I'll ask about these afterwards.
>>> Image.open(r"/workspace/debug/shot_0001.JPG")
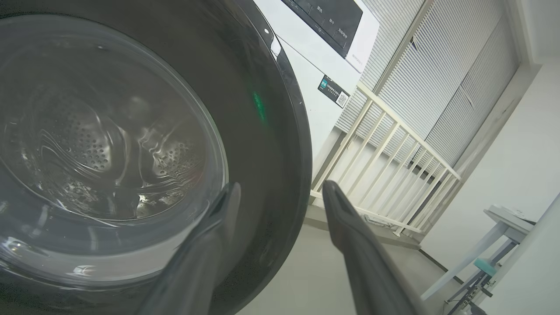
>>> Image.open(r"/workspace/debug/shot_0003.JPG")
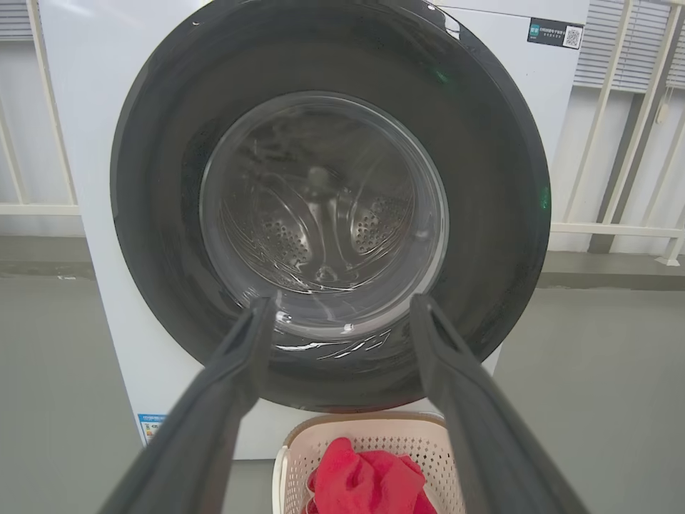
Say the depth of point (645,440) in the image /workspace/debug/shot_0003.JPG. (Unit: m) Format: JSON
{"value_m": 0.76}
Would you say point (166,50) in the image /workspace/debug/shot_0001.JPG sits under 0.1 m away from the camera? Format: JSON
{"value": false}
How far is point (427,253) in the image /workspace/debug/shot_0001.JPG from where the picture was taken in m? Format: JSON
{"value_m": 2.23}
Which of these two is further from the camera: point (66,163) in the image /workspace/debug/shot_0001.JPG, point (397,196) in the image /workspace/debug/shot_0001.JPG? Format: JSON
{"value": "point (397,196) in the image /workspace/debug/shot_0001.JPG"}
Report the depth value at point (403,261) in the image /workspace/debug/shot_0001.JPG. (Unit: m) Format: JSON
{"value_m": 1.77}
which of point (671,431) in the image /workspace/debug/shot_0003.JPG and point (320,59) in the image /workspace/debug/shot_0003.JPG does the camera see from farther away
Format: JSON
{"value": "point (671,431) in the image /workspace/debug/shot_0003.JPG"}
